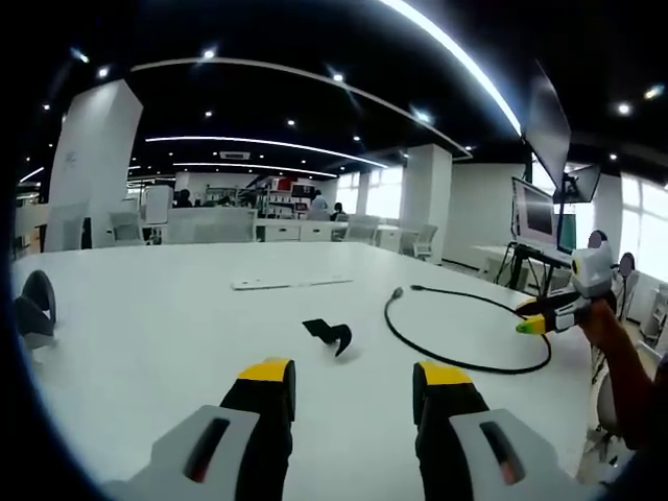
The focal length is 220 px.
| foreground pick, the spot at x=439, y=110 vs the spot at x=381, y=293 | spot at x=381, y=293 |
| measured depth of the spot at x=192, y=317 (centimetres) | 27.5 |
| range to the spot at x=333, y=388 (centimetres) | 19.6 |
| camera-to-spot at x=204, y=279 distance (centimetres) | 44.1 |
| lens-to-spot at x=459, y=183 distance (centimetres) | 494.7 |
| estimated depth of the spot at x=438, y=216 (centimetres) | 432.0 |
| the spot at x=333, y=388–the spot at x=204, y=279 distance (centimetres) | 41.9 |
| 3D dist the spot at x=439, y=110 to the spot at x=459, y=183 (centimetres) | 265.1 |
